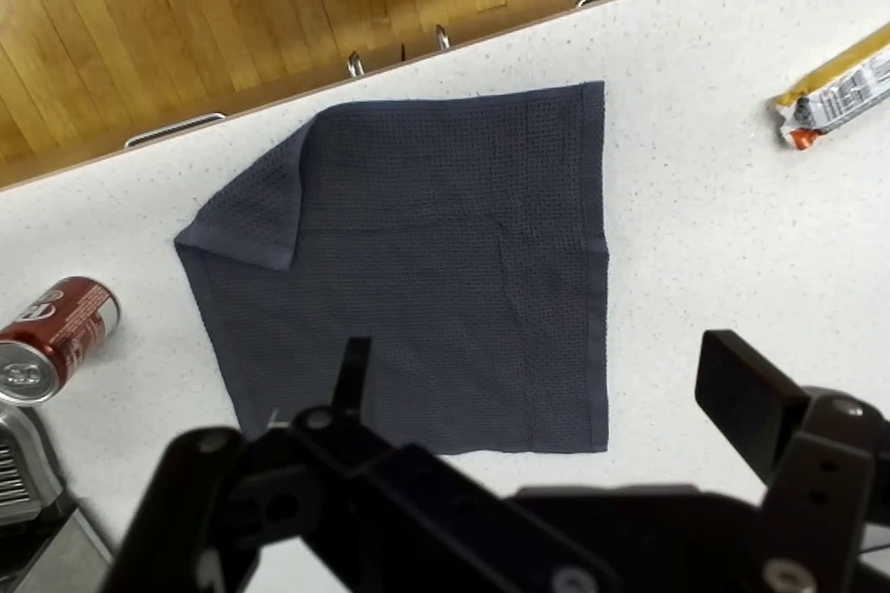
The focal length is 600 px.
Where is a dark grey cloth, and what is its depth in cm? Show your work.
Location: (419, 280)
Edges: (187, 276), (607, 267)
Size in pixels = sqrt((607 - 187)**2 + (276 - 267)**2) = 420 px
Real size ~ 34.7 cm
Distance from the camera = focal length * real size / size in pixels = 600 * 34.7 / 420 = 49.6 cm
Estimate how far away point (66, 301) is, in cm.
45.5
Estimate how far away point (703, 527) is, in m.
0.09
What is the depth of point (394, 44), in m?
1.23
